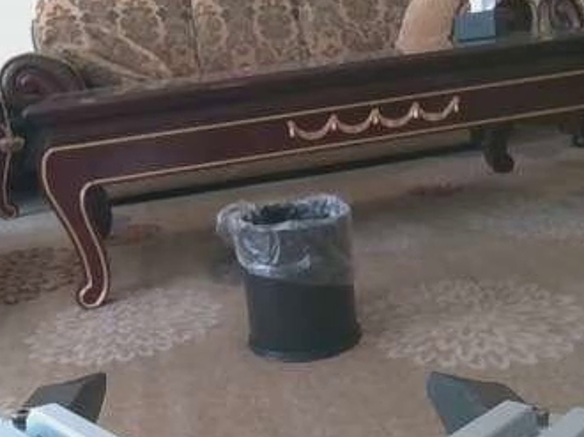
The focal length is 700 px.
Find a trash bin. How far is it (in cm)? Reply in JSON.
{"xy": [301, 276], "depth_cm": 126.2}
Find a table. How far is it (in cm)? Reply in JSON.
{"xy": [368, 112], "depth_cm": 175.9}
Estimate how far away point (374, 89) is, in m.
1.746
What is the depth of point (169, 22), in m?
3.382
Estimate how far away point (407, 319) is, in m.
1.434
